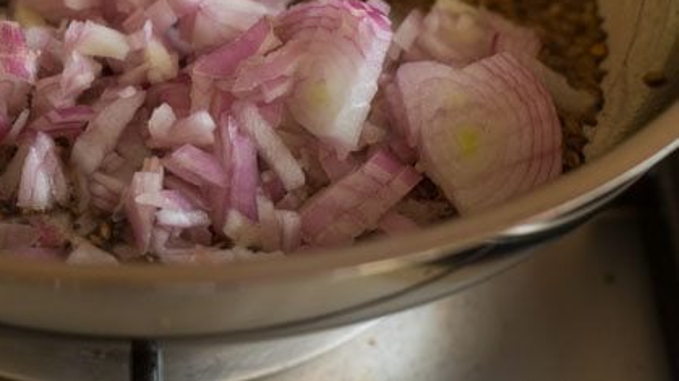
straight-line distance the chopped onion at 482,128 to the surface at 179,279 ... 0.078 meters
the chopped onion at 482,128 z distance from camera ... 0.313 meters
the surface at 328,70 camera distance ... 0.308 meters
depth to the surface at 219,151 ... 0.309 meters
